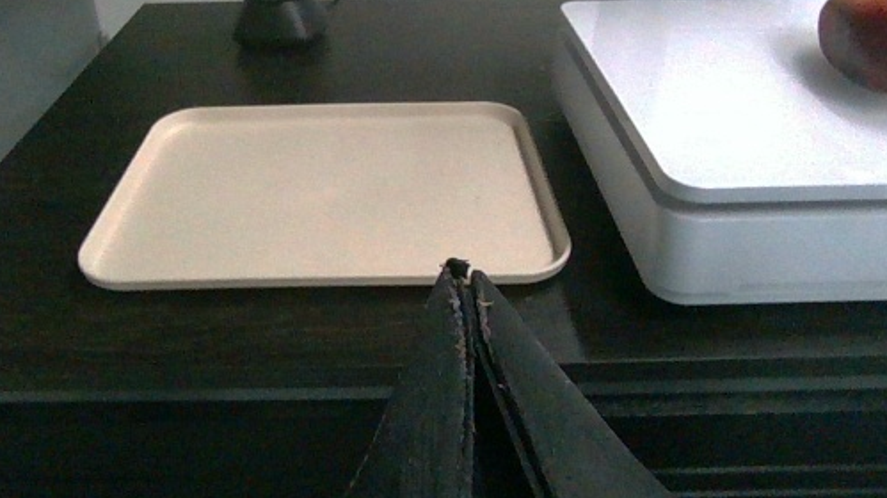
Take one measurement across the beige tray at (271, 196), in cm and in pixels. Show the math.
True span ~ 30.5 cm
Opposite edges: (109, 199), (550, 191)
Apparent span = sqrt((550 - 109)**2 + (199 - 191)**2) = 441 px
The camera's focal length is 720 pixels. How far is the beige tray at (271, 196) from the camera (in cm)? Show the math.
Depth = focal length * true span / apparent span = 720 * 30.5 / 441 = 49.8 cm
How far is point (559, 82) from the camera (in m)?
0.586
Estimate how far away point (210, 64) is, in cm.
72.1
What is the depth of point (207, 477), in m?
0.407
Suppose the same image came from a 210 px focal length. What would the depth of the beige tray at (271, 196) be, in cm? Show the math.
Depth = focal length * true span / apparent span = 210 * 30.5 / 441 = 14.5 cm
